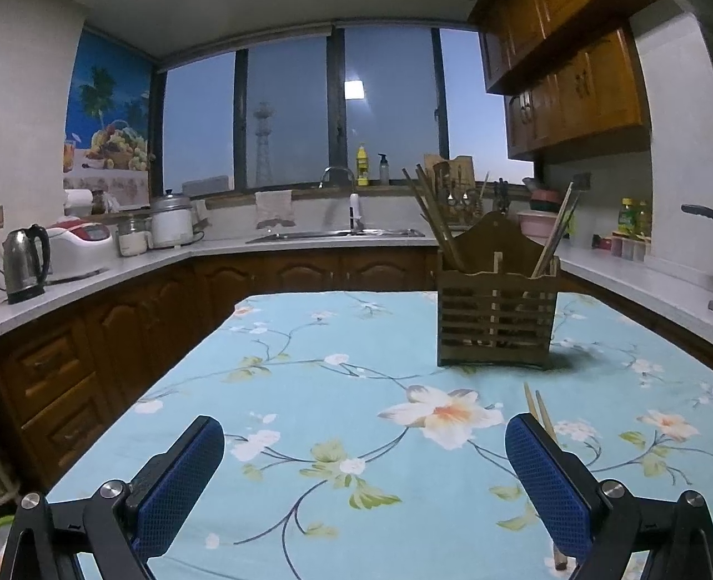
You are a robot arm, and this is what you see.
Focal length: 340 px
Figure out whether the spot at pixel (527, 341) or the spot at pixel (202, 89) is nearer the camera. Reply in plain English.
The spot at pixel (527, 341).
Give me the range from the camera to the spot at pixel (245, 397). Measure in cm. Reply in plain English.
It's 33.7 centimeters away.
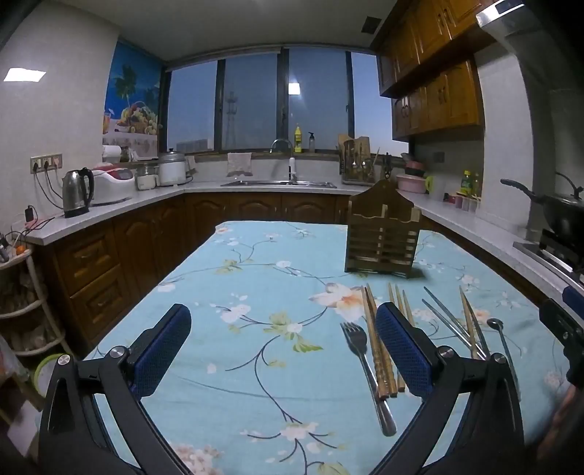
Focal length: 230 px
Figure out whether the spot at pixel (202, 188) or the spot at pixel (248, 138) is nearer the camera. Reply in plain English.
The spot at pixel (202, 188).
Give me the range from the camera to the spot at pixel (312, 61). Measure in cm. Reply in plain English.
It's 173.5 centimeters away.
